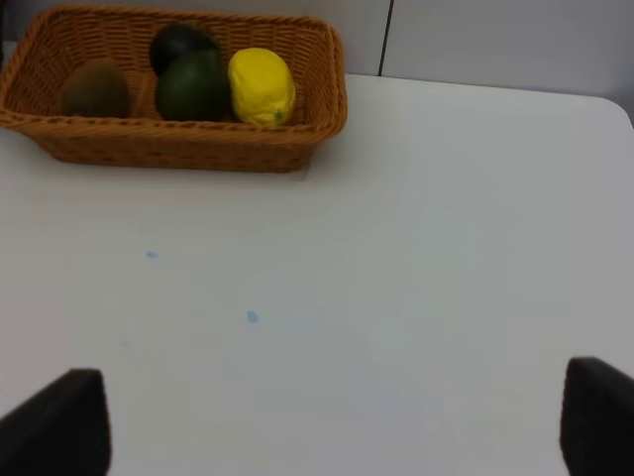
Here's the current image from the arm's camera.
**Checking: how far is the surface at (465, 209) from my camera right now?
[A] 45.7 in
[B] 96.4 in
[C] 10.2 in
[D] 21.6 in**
D

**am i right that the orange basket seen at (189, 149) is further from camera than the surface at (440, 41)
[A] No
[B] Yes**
A

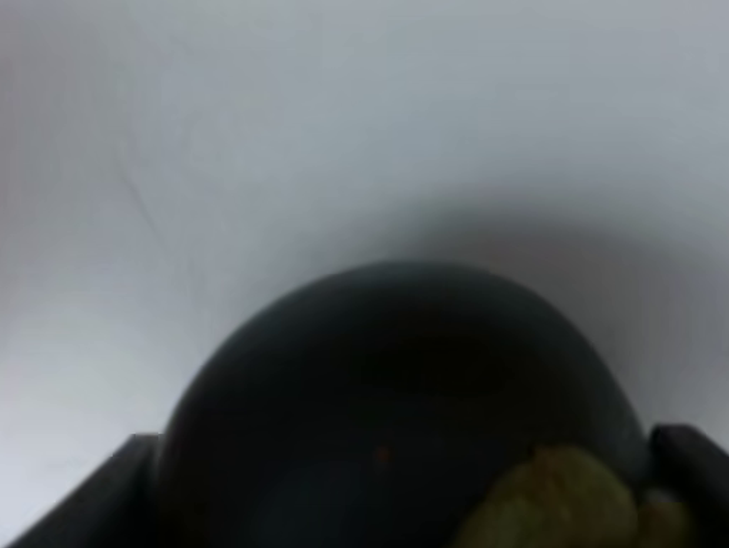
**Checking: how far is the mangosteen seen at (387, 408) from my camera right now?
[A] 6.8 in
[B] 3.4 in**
B

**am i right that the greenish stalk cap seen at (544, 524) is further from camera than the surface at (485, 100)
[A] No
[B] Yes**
A

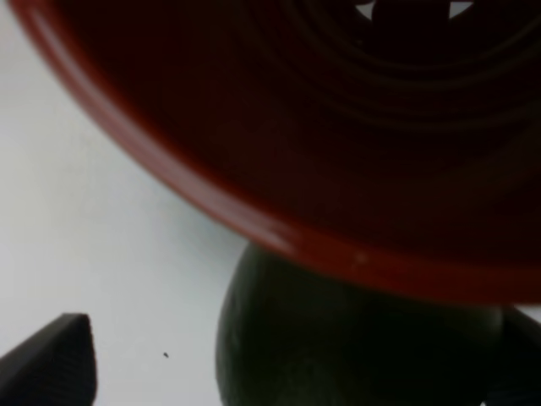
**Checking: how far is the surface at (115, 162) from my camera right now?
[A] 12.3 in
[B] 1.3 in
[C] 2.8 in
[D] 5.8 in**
D

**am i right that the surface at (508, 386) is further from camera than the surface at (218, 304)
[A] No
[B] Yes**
A

